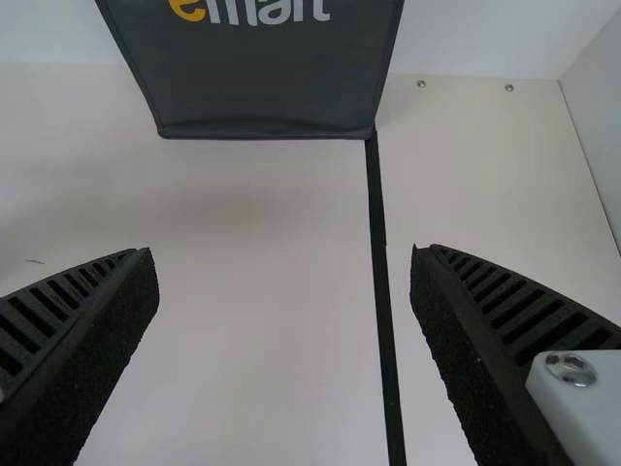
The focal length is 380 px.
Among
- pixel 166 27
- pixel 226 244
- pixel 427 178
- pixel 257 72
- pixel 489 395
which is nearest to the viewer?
pixel 489 395

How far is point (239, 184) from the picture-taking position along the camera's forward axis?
0.499 meters

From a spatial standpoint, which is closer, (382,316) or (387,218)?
(382,316)

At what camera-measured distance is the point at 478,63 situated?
0.583 metres

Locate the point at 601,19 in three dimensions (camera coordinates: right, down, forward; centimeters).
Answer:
(39.8, -29.2, 51.9)

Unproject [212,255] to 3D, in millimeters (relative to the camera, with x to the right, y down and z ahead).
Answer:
(-118, 28, 456)

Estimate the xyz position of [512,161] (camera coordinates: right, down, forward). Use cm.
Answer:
(28.6, -10.1, 53.7)

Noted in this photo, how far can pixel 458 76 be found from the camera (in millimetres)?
602

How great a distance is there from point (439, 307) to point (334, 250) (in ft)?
1.225

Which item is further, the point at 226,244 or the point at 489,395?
the point at 226,244

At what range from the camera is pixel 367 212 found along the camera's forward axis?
49.1 cm

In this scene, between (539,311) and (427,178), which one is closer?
(539,311)

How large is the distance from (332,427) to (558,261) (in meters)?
0.344

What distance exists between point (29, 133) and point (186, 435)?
0.451m

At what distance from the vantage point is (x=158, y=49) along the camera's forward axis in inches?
15.61

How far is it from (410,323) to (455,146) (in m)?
0.269

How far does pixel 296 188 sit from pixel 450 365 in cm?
42.6

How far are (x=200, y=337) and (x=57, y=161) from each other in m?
0.312

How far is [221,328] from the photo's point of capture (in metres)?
0.421

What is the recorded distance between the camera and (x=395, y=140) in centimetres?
54.2

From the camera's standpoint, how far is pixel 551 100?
0.591m

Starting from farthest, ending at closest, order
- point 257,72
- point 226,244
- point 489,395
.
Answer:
point 226,244, point 257,72, point 489,395

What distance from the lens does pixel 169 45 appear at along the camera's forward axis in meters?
0.389
